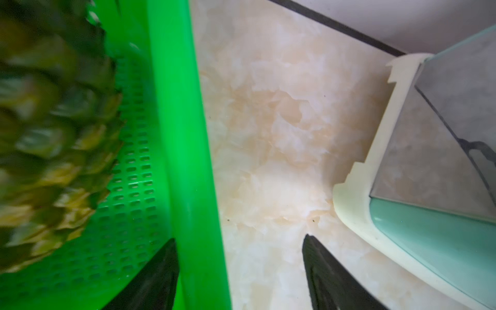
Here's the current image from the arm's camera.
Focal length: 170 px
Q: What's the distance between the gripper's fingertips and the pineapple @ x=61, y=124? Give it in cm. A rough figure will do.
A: ~10 cm
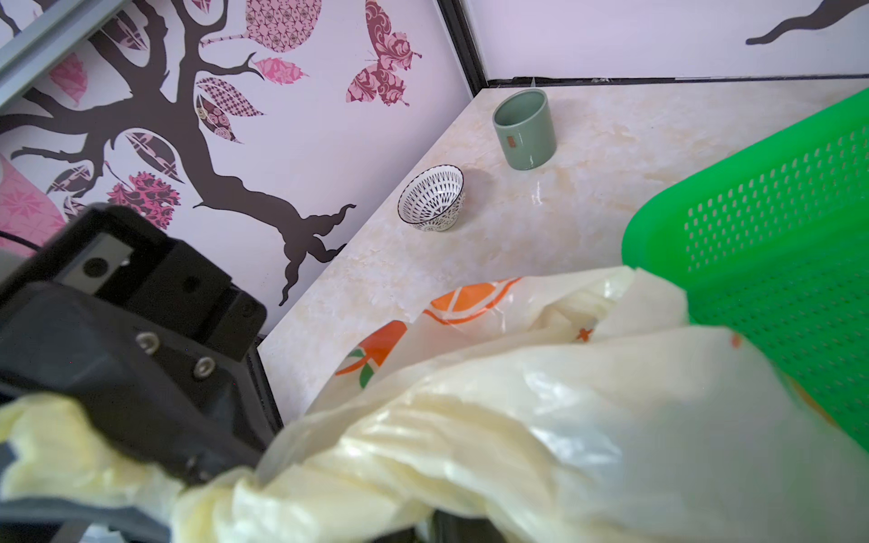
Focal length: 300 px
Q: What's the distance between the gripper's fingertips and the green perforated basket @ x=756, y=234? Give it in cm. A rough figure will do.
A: ~34 cm
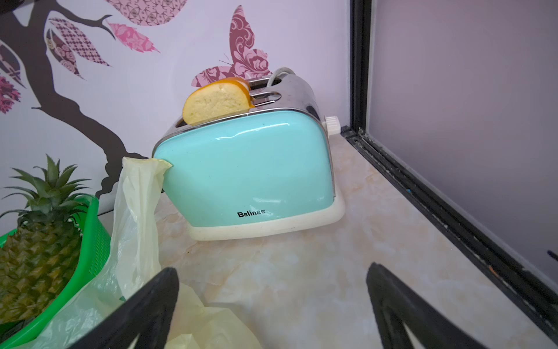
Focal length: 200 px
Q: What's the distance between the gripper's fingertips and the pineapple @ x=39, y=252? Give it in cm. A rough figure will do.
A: ~42 cm
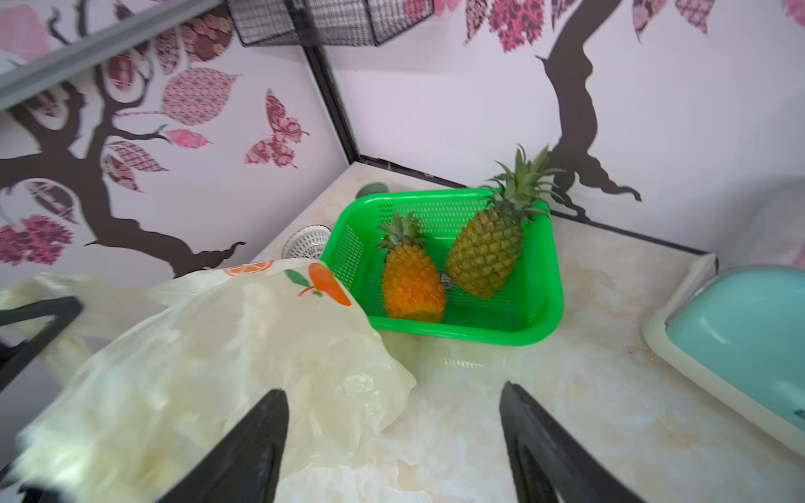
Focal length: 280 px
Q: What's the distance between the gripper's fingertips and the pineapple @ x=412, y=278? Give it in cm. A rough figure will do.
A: ~33 cm
